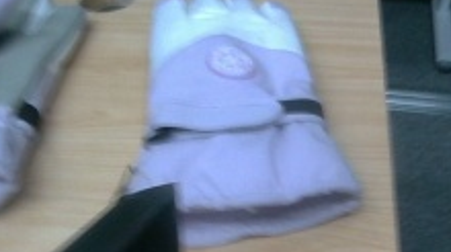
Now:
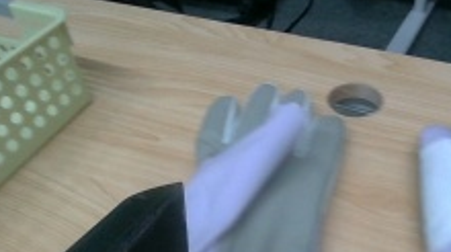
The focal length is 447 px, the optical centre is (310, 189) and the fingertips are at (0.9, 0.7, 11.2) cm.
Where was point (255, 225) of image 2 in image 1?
out of view
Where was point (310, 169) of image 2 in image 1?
[37, 40]
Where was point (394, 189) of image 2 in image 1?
[137, 56]
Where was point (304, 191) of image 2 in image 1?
[26, 54]
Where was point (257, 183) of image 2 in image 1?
out of view
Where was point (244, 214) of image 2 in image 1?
out of view
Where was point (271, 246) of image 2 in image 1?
out of view
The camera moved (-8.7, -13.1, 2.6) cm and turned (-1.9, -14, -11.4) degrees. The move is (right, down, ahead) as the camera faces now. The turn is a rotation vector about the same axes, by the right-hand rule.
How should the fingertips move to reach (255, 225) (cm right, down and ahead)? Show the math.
In image 1: out of view, so can't triangulate
Depth by eye ~ 28.5 cm
Right of the camera = (x - centre x) * depth / focal length = (255 - 310) * 28.5 / 447 = -3.5 cm
Down from the camera = (y - centre y) * depth / focal length = (225 - 189) * 28.5 / 447 = 2.3 cm
Offset = (right, down, depth) - fingertips = (-3.5, 2.3, 28.5) - (0.9, 0.7, 11.2) = (-4.4, 1.6, 17.3) cm
If I closed now, would that point be between the fingertips? no
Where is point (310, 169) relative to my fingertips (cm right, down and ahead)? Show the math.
In image 1: (37, 40)
Lens distortion: small
Corrected for the turn = (37, 40) rotated by (1.9, 14, 11.4) degrees = (199, 3)
Shift in y = 3 - 169 = -166 px
Pixels from centre = 3 - 189 = -186 px
Depth = (focal length * move down - pixels from centre * move ahead) / shift = (447 * (-13.1) - (-186) * 2.6) / (-166) = (-5855.7 - (-483.6)) / (-166) = -5372.1 / (-166) = 32.4 cm
Right of the camera = (x - centre x) * depth / focal length = (310 - 310) * 32.4 / 447 = 0.0 cm
Down from the camera = (y - centre y) * depth / focal length = (169 - 189) * 32.4 / 447 = -1.4 cm
Offset = (right, down, depth) - fingertips = (0.0, -1.4, 32.4) - (0.9, 0.7, 11.2) = (-0.9, -2.1, 21.2) cm
If I closed now, would that point be between the fingertips? no
